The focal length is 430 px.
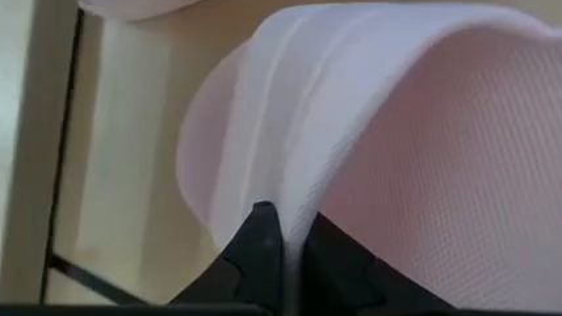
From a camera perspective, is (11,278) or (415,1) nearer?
(11,278)

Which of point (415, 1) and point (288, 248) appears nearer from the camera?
point (288, 248)

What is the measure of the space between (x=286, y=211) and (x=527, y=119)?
0.086 metres

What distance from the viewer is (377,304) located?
60mm

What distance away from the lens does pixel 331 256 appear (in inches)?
3.00

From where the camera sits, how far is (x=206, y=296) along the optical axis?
0.061 metres

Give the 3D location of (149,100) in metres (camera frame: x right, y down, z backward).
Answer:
(-0.088, -0.038, -0.276)

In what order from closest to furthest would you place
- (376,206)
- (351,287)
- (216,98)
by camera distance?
(351,287), (376,206), (216,98)

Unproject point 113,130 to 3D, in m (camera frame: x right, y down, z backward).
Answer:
(-0.119, -0.020, -0.293)

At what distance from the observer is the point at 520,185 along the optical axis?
0.142 metres

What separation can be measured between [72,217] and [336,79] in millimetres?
274

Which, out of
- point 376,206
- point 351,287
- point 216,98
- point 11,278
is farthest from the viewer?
point 216,98

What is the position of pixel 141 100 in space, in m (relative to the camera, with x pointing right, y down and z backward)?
(-0.095, -0.039, -0.280)

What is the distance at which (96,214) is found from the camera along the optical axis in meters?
0.295

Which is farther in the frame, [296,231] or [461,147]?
[461,147]

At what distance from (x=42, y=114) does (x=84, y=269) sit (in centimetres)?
22.1

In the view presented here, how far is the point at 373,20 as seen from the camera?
114 mm

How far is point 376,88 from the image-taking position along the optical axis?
3.70 inches

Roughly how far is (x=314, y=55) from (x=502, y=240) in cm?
8.9

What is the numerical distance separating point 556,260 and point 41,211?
16.1 centimetres

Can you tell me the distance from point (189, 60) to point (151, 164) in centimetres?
7.1

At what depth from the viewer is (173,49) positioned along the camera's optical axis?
10.56 inches

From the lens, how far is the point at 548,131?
0.442 ft
